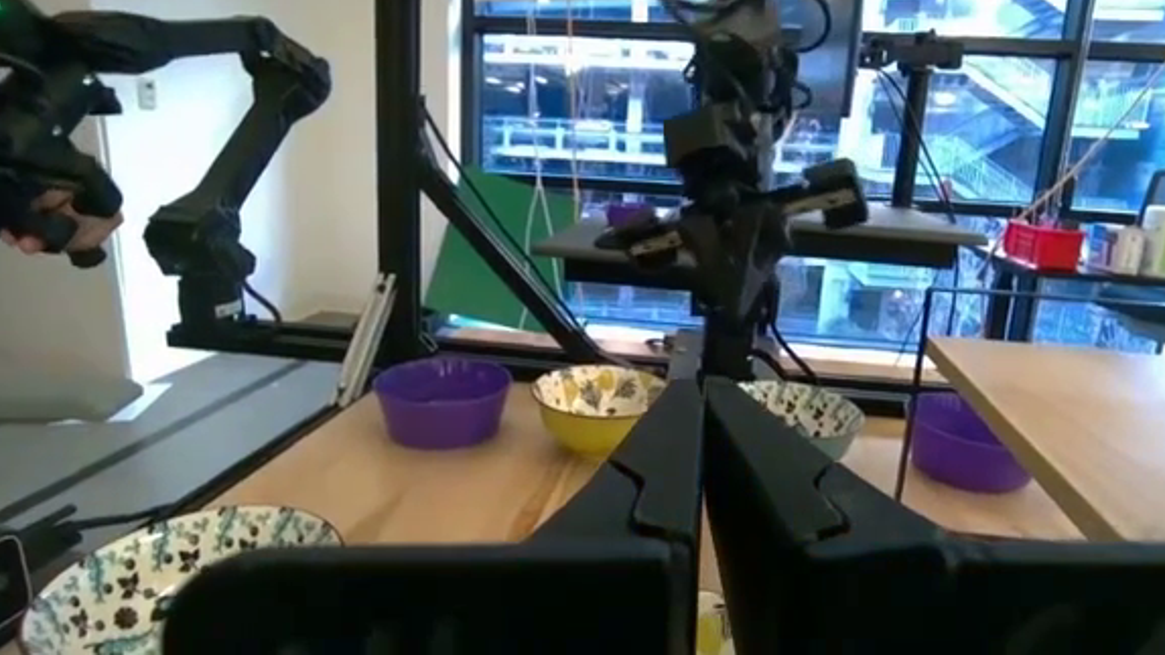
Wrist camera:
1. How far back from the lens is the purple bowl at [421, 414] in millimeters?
547 mm, roughly.
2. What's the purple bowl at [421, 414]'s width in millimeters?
Looks like 103 mm.
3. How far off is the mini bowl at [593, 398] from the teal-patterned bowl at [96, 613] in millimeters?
I'd say 383 mm.
